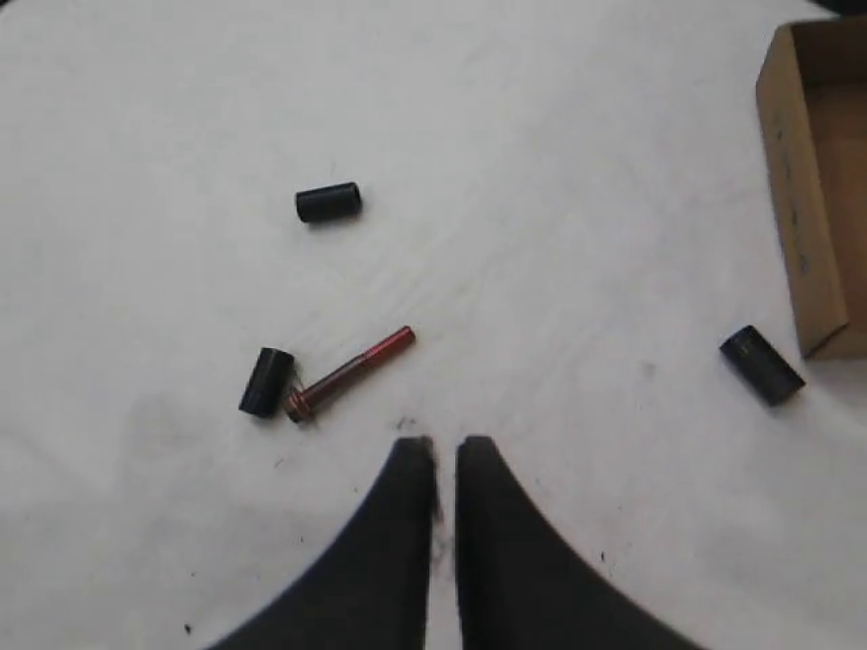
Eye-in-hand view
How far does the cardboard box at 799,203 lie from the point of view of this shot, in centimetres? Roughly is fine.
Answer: 28 cm
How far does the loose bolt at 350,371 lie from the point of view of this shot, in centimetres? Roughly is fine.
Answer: 32 cm
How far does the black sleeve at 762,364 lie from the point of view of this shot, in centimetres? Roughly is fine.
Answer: 27 cm
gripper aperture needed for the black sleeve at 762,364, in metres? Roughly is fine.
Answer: 0.02 m
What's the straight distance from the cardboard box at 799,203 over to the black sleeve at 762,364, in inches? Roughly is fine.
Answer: 3 in
